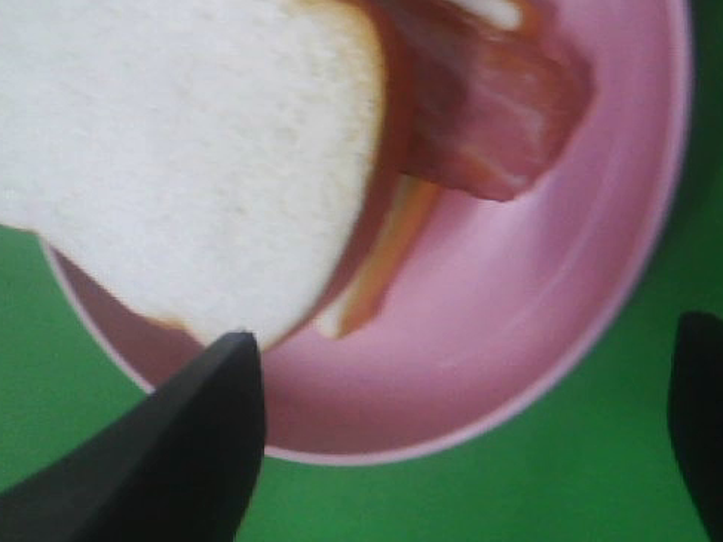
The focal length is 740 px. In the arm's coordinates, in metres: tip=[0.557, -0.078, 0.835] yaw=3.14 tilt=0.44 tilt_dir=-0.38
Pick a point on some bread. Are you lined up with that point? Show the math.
Bread: pixel (195, 113)
Going straight down, the gripper lands at: (575, 243)
Offset right in the image ~ -0.087 m
Offset up in the image ~ 0.034 m
Image right, in the arm's axes = (cos(yaw), sin(yaw)) = (cos(3.14), sin(3.14)) = (-1.000, 0.002)
Image up, in the arm's axes = (-sin(yaw), cos(yaw)) = (-0.002, -1.000)
Move = offset right * image right + offset up * image up = -0.087 * (-1.000, 0.002) + 0.034 * (-0.002, -1.000) = (0.087, -0.034) m
Goal = tip + move = (0.557, -0.078) + (0.087, -0.034) = (0.644, -0.112) m
Length of the move = sqrt(0.087**2 + (-0.034)**2) = 0.093 m
Lined up (within 0.02 m)? 0.093 >= 0.02, so no
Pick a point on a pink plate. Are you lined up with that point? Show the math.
Pink plate: pixel (508, 288)
Going straight down, the gripper lands at: (575, 243)
Offset right in the image ~ -0.019 m
Offset up in the image ~ -0.016 m
Image right, in the arm's axes = (cos(yaw), sin(yaw)) = (cos(3.14), sin(3.14)) = (-1.000, 0.002)
Image up, in the arm's axes = (-sin(yaw), cos(yaw)) = (-0.002, -1.000)
Move = offset right * image right + offset up * image up = -0.019 * (-1.000, 0.002) + (-0.016) * (-0.002, -1.000) = (0.019, 0.016) m
Goal = tip + move = (0.557, -0.078) + (0.019, 0.016) = (0.576, -0.062) m
Length of the move = sqrt(0.019**2 + 0.016**2) = 0.025 m
Lined up (within 0.02 m)? 0.025 >= 0.02, so no
